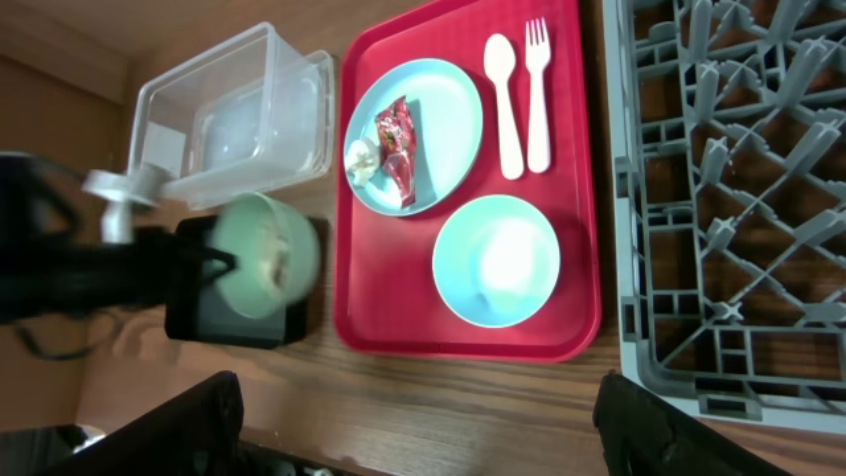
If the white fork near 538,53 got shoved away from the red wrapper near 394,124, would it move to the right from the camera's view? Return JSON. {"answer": "yes"}
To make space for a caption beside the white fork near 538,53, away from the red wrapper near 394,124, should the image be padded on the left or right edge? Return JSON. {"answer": "right"}
